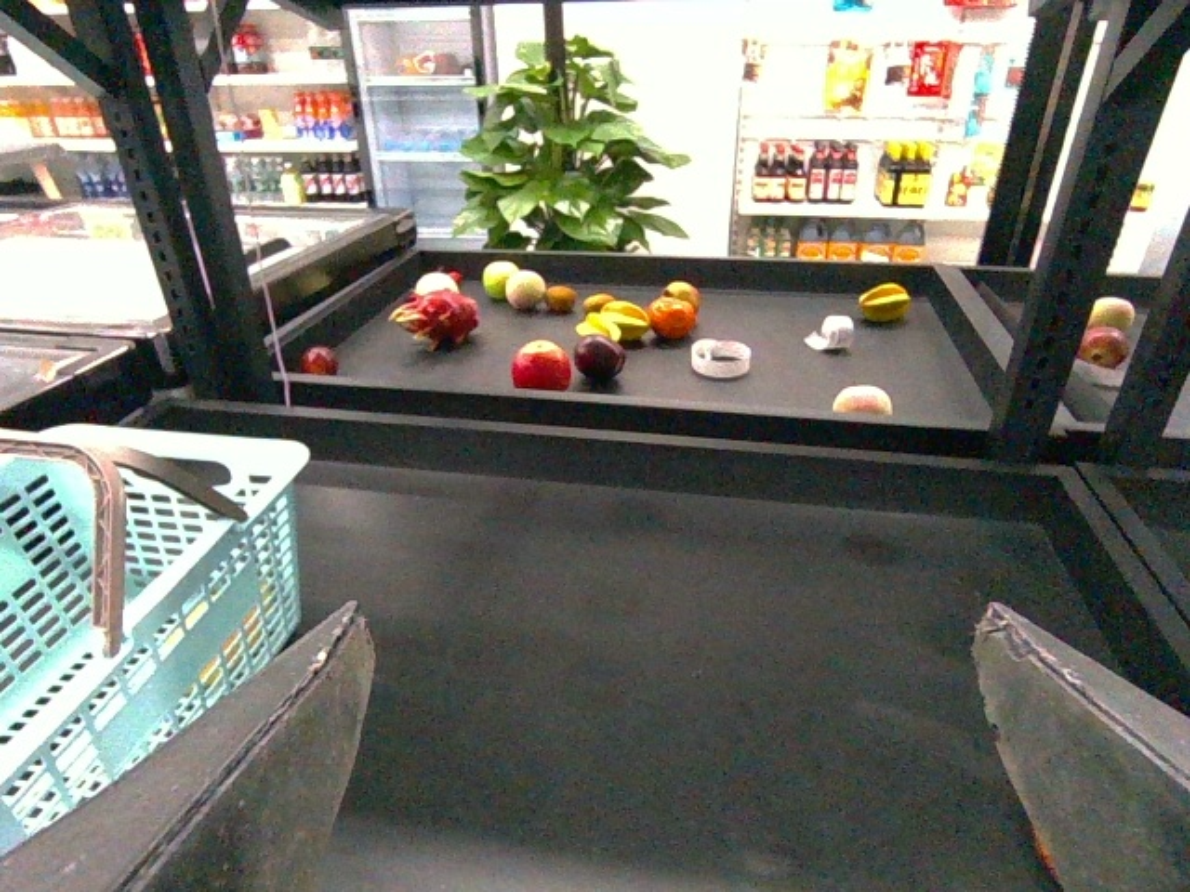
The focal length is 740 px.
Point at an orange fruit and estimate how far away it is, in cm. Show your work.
Location: (672, 316)
Edge pixels: (649, 318), (696, 318)
Size in the image = 696 - 649 = 47 px
Physical size ≈ 8.3 cm
Distance from the camera = focal length · physical size / size in the image = 740 · 8.3 / 47 = 130.7 cm
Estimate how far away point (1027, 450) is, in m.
0.848
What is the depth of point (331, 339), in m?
1.281
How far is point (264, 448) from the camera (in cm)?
60.2
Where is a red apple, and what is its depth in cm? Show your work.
Location: (540, 363)
Edge pixels: (512, 365), (569, 365)
Size in the image = 569 - 512 = 57 px
Physical size ≈ 8.7 cm
Distance from the camera = focal length · physical size / size in the image = 740 · 8.7 / 57 = 112.9 cm
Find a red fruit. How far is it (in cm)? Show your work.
Location: (439, 316)
Edge pixels: (415, 297), (467, 336)
Size in the image = √((467 - 415)² + (336 - 297)²) = 65 px
Physical size ≈ 11.0 cm
Distance from the camera = focal length · physical size / size in the image = 740 · 11.0 / 65 = 125.2 cm
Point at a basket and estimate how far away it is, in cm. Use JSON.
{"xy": [131, 630], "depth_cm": 42.5}
